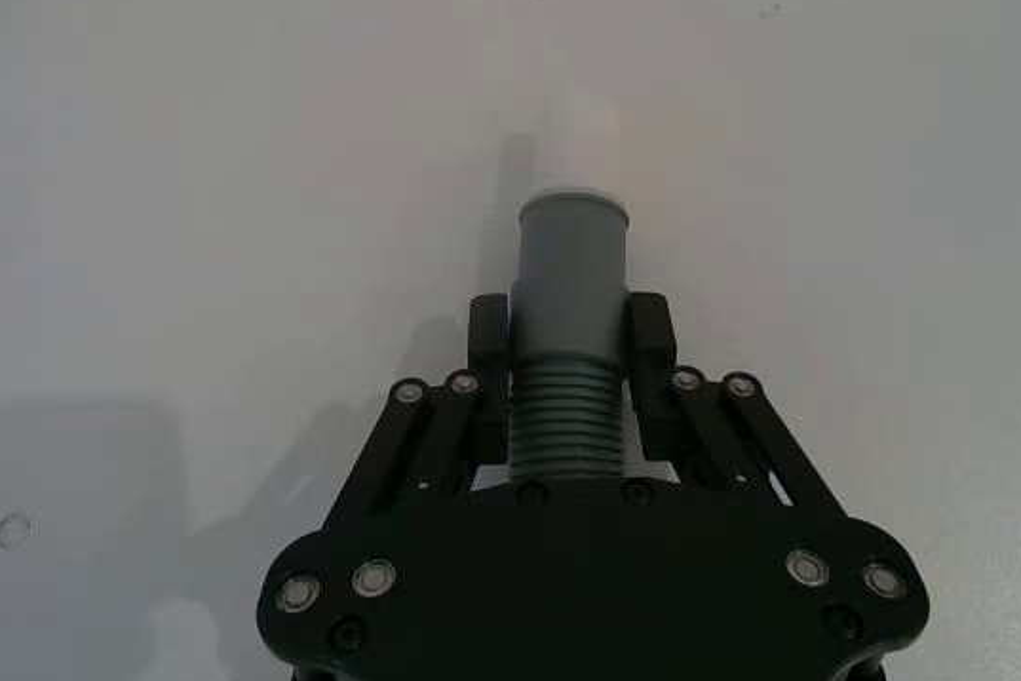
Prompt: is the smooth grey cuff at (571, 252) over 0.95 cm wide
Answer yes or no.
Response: Yes

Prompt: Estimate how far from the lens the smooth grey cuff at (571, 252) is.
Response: It's 16.8 cm away.

